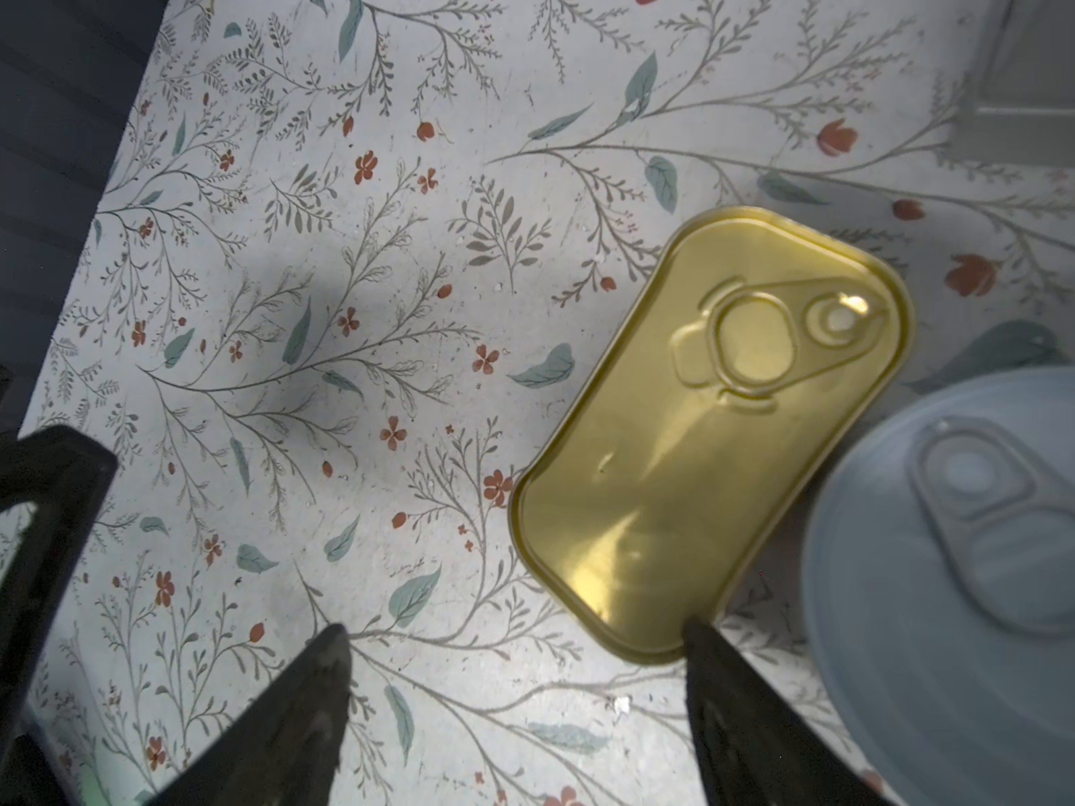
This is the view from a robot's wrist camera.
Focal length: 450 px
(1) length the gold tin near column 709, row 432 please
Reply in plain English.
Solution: At its longest, the gold tin near column 709, row 432 measures roughly 3.9 inches.
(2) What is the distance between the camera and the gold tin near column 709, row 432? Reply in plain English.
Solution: The gold tin near column 709, row 432 is at a depth of 4.2 inches.
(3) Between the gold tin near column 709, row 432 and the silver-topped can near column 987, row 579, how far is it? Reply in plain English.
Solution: The Euclidean distance from the silver-topped can near column 987, row 579 to the gold tin near column 709, row 432 measures 2.0 inches.
